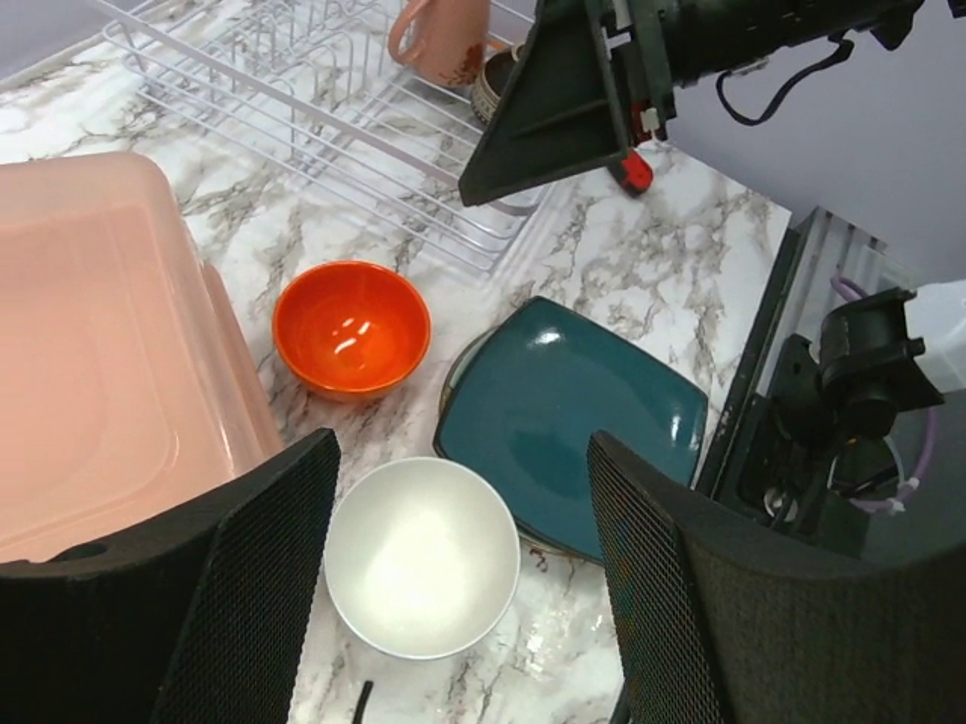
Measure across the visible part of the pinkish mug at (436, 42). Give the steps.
True size ≈ 10.0 cm
Edges: (388, 42), (485, 42)
Size in pixels = 485 - 388 = 97 px
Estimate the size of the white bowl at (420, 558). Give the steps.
True size ≈ 11.6 cm
Edges: (351, 628), (491, 488)
Size in pixels = sqrt((491 - 351)^2 + (628 - 488)^2) = 198 px
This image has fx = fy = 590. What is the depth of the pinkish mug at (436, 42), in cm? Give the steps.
Distance from the camera = focal length * true size / size in pixels = 590 * 10.0 / 97 = 60.8 cm
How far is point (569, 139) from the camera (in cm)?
24.8
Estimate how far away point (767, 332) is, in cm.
59.0
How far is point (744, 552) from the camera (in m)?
0.073
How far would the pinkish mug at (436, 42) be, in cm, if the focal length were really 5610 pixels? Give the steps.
Distance from the camera = focal length * true size / size in pixels = 5610 * 10.0 / 97 = 578.4 cm
